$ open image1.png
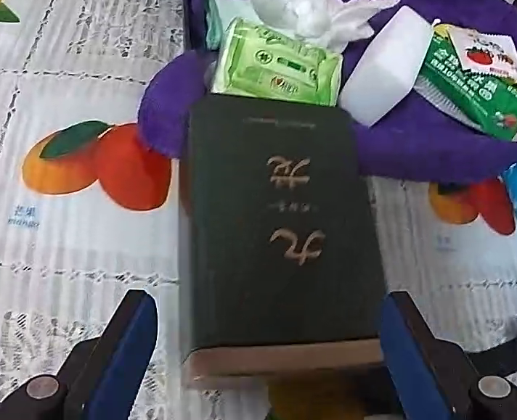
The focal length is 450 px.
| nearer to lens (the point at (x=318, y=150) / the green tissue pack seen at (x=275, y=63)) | the point at (x=318, y=150) |
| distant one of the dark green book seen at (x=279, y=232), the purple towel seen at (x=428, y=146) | the purple towel |
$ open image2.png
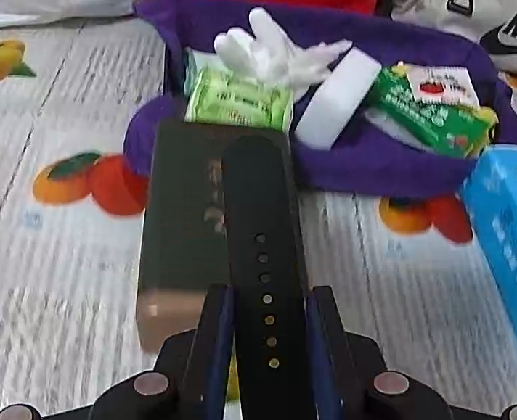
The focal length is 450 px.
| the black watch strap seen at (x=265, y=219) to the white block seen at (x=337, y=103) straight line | 7 in |
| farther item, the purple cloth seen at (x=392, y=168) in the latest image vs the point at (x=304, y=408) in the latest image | the purple cloth seen at (x=392, y=168) in the latest image |
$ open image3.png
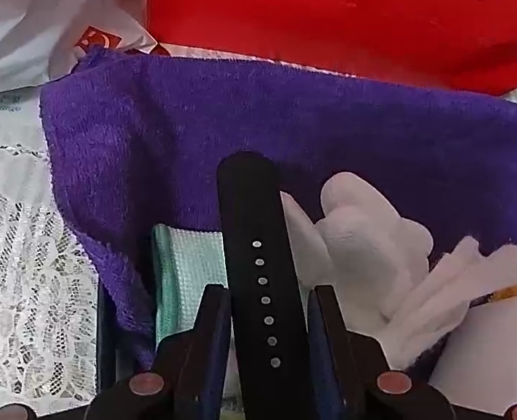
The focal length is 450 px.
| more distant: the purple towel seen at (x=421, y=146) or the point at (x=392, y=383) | the purple towel seen at (x=421, y=146) |
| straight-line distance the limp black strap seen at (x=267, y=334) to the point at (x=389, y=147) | 5 in |
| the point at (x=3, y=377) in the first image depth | 7 in |
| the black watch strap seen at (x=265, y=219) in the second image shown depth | 5 in |
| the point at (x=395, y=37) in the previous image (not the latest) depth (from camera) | 18 in |
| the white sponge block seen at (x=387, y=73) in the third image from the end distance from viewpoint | 10 in |
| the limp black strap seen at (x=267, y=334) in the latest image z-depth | 5 in |
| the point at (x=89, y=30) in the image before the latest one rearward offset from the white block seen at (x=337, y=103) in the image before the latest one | 4 in |
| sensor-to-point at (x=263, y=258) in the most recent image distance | 5 in |
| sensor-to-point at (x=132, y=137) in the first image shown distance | 9 in |
